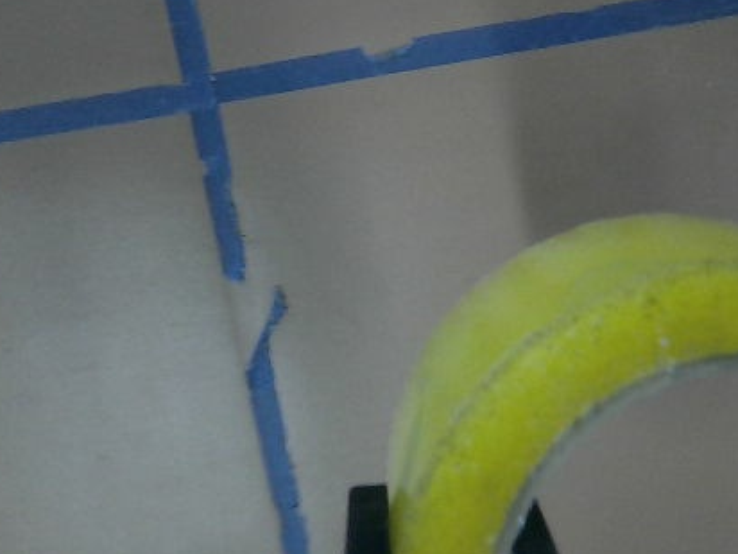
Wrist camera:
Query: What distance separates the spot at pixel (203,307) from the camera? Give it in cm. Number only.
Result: 28
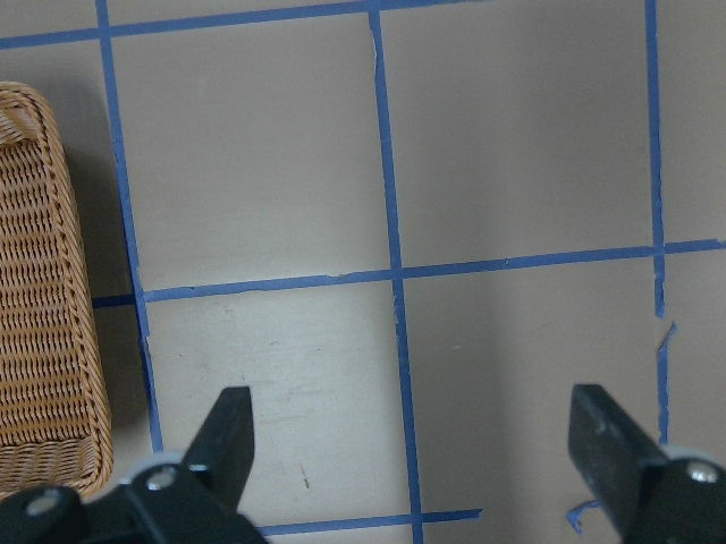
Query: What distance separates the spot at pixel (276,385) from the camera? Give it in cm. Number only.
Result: 49
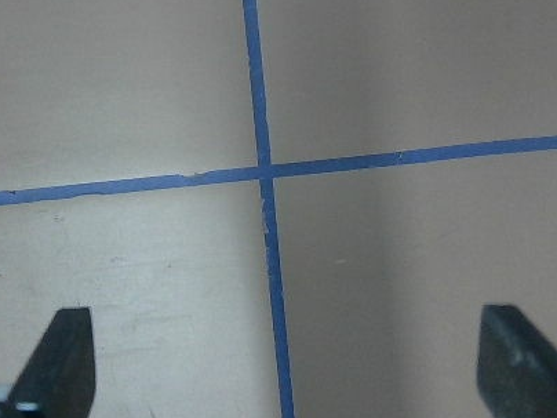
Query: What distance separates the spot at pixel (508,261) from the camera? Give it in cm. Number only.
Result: 50
